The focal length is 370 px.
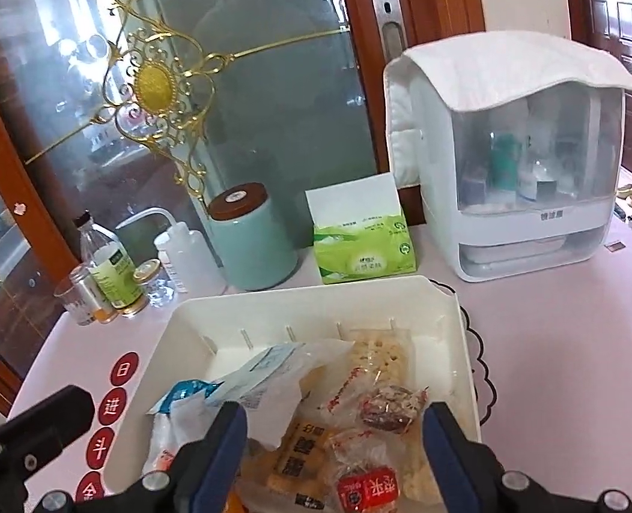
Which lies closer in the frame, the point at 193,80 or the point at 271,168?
the point at 193,80

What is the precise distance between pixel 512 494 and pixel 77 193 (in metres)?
0.72

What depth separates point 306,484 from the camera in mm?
251

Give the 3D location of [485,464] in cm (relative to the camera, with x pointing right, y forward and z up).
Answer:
(4.3, 7.4, -5.1)

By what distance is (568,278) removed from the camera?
413mm

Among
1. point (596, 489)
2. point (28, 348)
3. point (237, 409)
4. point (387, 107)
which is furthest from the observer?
point (28, 348)

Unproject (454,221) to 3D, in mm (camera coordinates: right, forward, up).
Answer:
(154, 391, 42)

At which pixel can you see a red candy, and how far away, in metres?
(362, 493), 0.229 metres

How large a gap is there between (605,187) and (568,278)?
0.449ft

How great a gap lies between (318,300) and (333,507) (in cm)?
21.3

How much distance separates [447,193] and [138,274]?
0.49 m

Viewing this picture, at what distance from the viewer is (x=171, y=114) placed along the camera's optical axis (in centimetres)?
50.8

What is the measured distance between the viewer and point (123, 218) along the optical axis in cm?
60.2

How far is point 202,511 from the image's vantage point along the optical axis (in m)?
0.07

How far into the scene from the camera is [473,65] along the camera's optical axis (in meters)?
0.30

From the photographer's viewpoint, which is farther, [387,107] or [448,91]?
[387,107]

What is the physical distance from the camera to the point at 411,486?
9.43 inches

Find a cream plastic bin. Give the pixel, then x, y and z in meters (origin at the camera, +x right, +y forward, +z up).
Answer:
(429, 308), at (0.119, 0.372, -0.053)

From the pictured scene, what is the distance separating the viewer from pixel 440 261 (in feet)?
1.65
